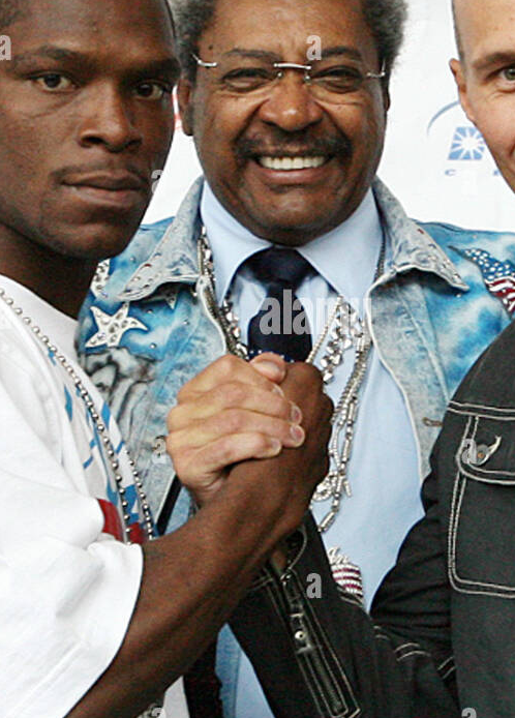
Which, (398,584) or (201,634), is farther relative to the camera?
(398,584)

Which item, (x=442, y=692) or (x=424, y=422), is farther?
(x=424, y=422)

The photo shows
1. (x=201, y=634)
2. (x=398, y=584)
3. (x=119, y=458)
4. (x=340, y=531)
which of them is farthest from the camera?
(x=340, y=531)

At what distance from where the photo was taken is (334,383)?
2.86m

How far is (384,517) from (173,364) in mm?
468

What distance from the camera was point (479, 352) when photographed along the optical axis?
2923 mm

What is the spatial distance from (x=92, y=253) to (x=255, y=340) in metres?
0.99

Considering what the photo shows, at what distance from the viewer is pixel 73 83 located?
1.93m

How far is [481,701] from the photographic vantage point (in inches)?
83.0

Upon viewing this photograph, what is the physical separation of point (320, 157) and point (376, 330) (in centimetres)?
33

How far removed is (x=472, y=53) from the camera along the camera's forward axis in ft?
7.15

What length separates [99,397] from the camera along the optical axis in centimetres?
200

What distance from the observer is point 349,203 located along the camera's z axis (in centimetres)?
296

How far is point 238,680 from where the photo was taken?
2.63 meters

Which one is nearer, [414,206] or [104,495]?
[104,495]

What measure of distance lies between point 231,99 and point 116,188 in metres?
1.03

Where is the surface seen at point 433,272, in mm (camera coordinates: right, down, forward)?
(326, -159, 2954)

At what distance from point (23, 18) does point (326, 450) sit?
64cm

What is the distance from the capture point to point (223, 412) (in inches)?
73.5

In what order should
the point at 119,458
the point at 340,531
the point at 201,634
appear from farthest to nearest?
the point at 340,531, the point at 119,458, the point at 201,634

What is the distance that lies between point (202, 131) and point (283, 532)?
1.30 meters

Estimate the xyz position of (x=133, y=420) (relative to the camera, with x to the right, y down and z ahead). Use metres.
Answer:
(-0.22, 0.11, 2.83)

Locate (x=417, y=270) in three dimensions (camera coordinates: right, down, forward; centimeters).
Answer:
(30, -16, 296)
